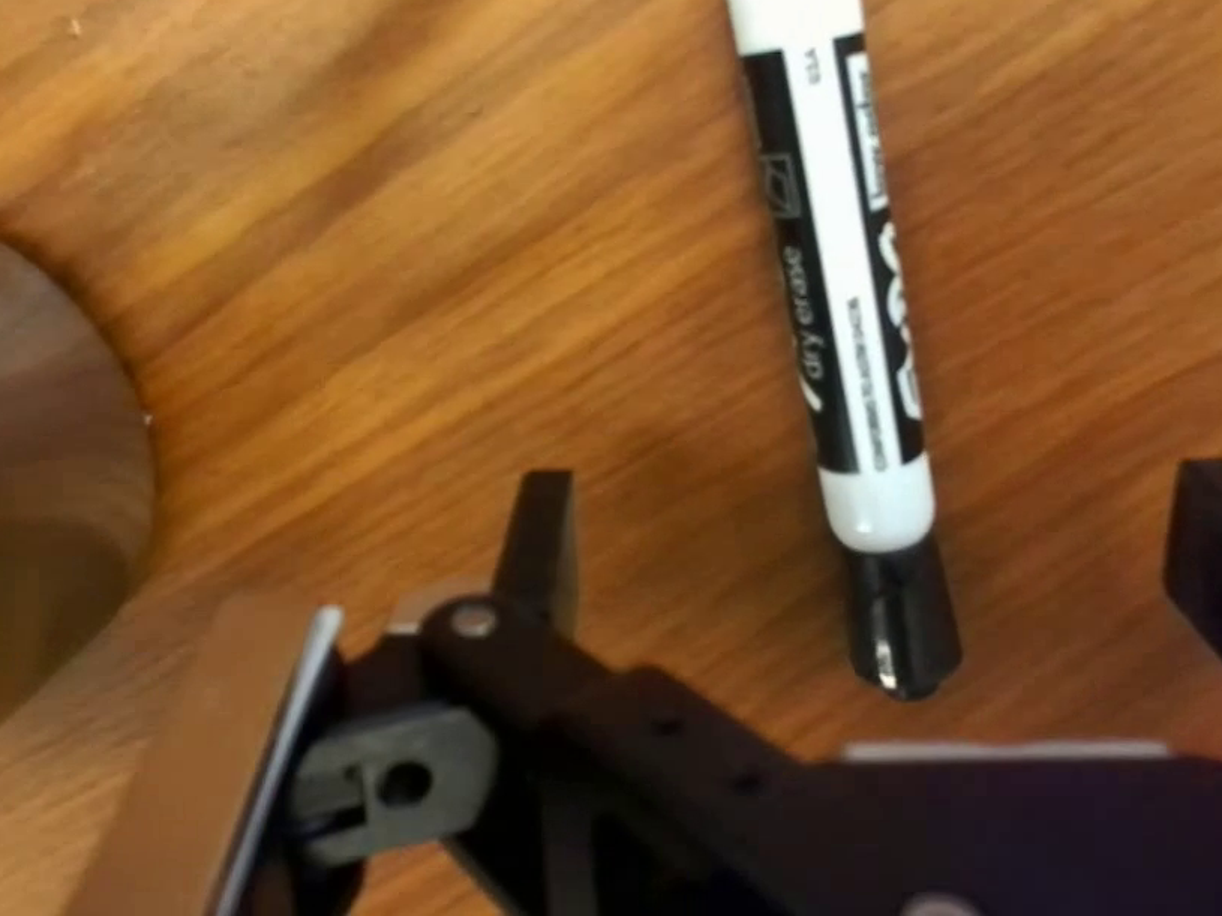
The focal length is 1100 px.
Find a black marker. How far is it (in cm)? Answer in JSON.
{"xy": [838, 273], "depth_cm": 16.9}
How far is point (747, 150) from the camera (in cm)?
17.5
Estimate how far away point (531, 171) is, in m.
0.178
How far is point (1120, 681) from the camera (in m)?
0.199
